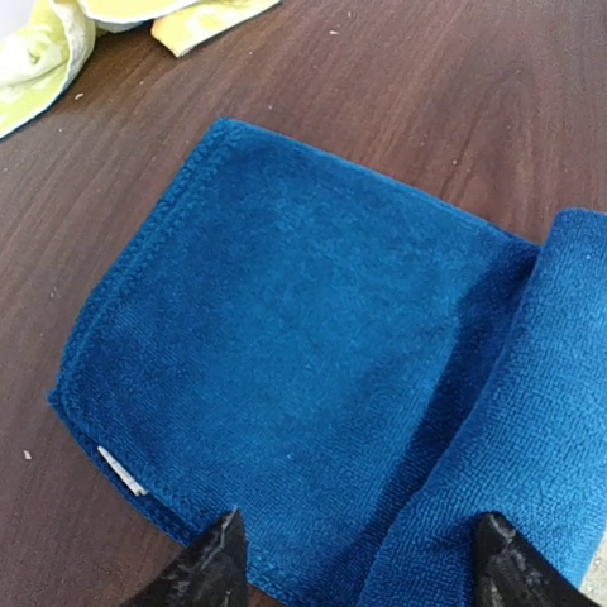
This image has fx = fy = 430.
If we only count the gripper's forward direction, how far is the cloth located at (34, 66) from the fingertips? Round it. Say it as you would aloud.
eight inches
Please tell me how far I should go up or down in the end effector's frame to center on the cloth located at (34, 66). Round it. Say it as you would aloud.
seven inches up
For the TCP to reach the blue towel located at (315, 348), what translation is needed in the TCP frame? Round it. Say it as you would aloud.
one inch left, then one inch up, then two inches forward
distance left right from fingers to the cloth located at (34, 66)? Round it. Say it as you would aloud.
nine inches left
